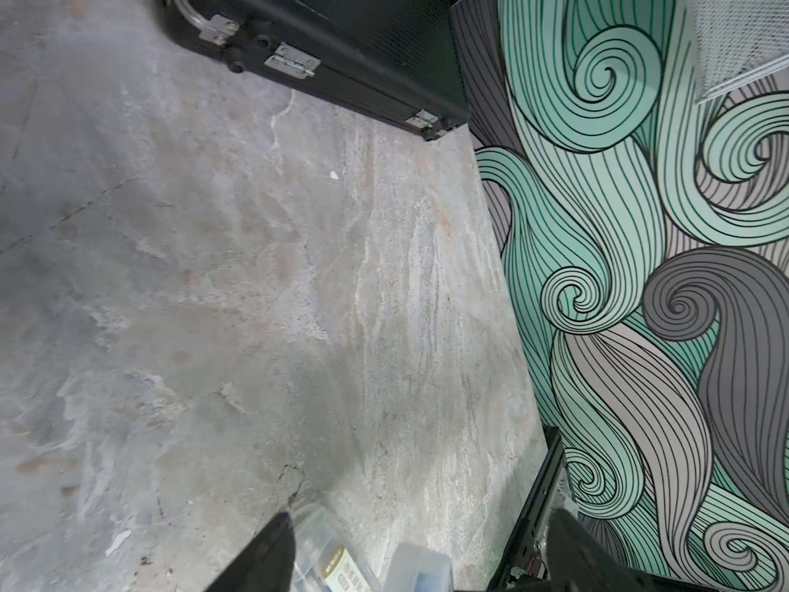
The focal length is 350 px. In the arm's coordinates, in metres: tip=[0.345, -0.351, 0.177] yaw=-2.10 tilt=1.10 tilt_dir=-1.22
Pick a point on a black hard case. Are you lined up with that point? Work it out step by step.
Black hard case: pixel (381, 44)
Going straight down, the gripper lands at: (186, 477)
Offset right in the image ≈ 0.069 m
Offset up in the image ≈ 0.312 m
Image right, in the arm's axes = (cos(yaw), sin(yaw)) = (cos(-2.10), sin(-2.10)) = (-0.505, -0.863)
Image up, in the arm's axes = (-sin(yaw), cos(yaw)) = (0.863, -0.505)
Move = offset right * image right + offset up * image up = 0.069 * (-0.505, -0.863) + 0.312 * (0.863, -0.505) = (0.234, -0.217) m
Goal = tip + move = (0.345, -0.351) + (0.234, -0.217) = (0.579, -0.568) m
Length of the move = sqrt(0.234^2 + (-0.217)^2) = 0.319 m
Lined up (within 0.02 m)? 0.319 >= 0.02, so no
